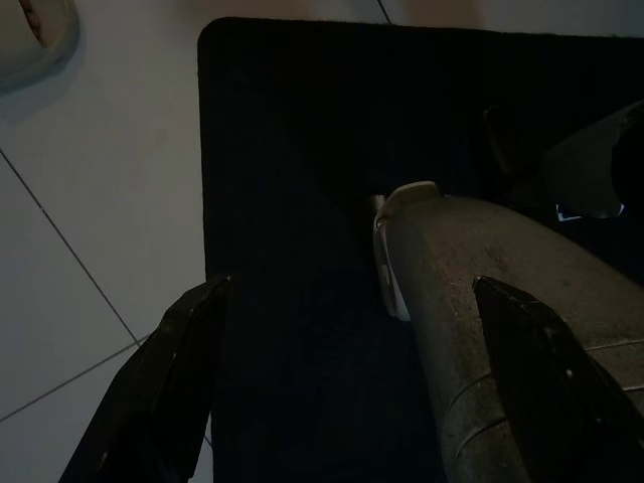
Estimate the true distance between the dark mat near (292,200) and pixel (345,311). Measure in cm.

~18.3 cm

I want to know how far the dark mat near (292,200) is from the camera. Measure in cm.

~59.8 cm

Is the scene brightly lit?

No, it's quite dim

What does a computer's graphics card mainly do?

Produces images for the display

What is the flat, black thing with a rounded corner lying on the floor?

It is a dark mat.

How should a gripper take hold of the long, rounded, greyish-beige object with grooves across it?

Gently, across its narrower width

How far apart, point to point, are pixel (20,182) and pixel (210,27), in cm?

~35.9 cm

